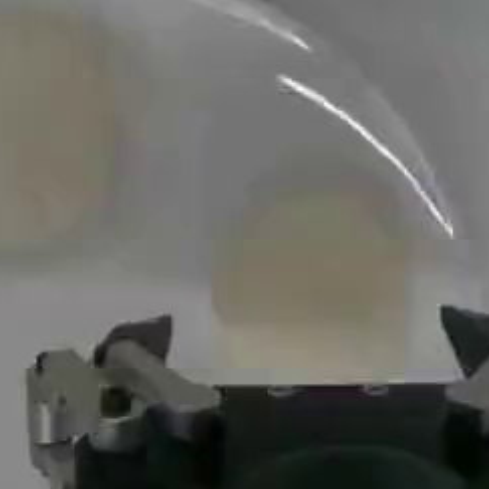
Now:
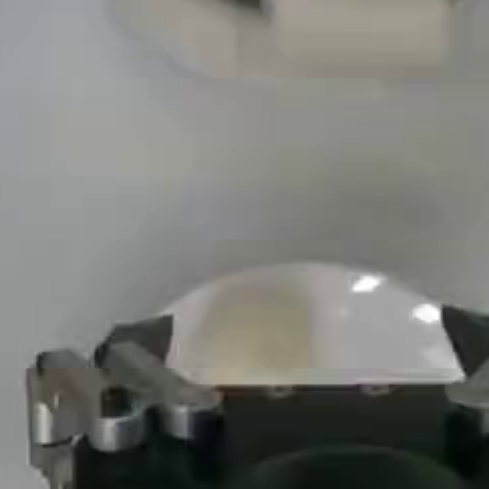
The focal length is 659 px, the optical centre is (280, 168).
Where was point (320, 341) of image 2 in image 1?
[134, 101]
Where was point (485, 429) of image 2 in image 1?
on the gripper
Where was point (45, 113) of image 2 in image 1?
out of view
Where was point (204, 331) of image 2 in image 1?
out of view
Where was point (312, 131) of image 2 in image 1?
out of view
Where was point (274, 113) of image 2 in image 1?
out of view
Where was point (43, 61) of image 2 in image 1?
out of view
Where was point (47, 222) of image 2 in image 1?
out of view
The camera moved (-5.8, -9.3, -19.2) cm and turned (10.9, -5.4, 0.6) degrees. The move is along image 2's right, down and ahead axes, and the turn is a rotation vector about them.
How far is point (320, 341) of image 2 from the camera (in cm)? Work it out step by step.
Match in image 1: (134, 101)
Lens distortion: small
With the camera's turn undone = (134, 101) rotated by (-10.9, 5.4, -0.6) degrees = (198, 228)
Shift in x = 198 − 320 = -122 px
Pixels from centre = 198 − 280 = -82 px
Depth = (focal length × move right − pixels from centre × move ahead) ÷ shift = (659 × (-5.8) − (-82) × (-19.2)) ÷ (-122) = (-3822.2 − 1574.4) ÷ (-122) = -5396.6 ÷ (-122) = 44.2 cm
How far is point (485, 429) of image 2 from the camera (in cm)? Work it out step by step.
Match in image 1: it moves with the camera, so can't triangulate
Estimated depth ≈ 12.4 cm
